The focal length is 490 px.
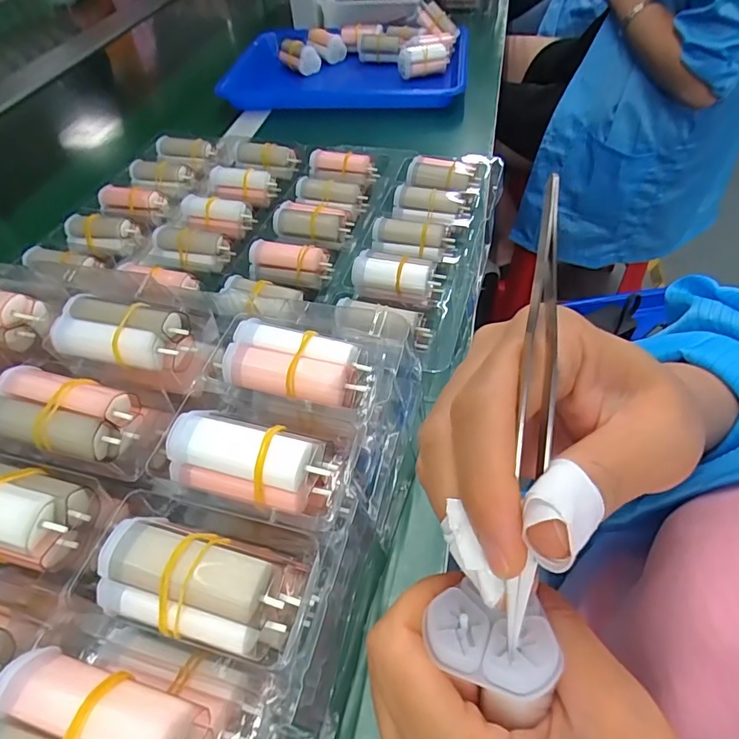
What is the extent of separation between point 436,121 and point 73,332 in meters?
0.542

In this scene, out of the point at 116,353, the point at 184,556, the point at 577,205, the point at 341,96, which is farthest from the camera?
the point at 577,205

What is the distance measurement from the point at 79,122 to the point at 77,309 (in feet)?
8.434

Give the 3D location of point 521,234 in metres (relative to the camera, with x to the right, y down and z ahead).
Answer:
(0.339, -0.301, 1.086)

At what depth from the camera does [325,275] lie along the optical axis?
0.407 meters

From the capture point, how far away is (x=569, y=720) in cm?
13.4

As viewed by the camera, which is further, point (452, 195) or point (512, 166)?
point (512, 166)

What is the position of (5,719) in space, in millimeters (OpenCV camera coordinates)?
(-111, 107, 148)

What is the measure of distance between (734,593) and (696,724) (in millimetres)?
45

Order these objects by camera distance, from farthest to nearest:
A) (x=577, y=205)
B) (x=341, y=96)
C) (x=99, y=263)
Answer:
(x=577, y=205), (x=341, y=96), (x=99, y=263)

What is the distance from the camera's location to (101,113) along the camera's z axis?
225.9 centimetres

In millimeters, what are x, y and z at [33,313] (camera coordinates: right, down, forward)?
(-198, -33, 287)

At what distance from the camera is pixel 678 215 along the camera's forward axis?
1016mm

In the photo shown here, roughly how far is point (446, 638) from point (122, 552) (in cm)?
11.9

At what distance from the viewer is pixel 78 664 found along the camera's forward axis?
0.162m

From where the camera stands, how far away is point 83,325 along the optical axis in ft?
0.848

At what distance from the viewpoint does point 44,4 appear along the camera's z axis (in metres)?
1.314

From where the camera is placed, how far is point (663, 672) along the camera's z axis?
0.570ft

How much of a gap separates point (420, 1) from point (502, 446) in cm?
88.9

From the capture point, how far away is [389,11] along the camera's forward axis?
2.608 feet

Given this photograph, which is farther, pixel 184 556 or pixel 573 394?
pixel 184 556

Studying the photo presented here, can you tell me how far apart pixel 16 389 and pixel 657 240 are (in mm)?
1183

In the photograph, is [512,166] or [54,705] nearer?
[54,705]
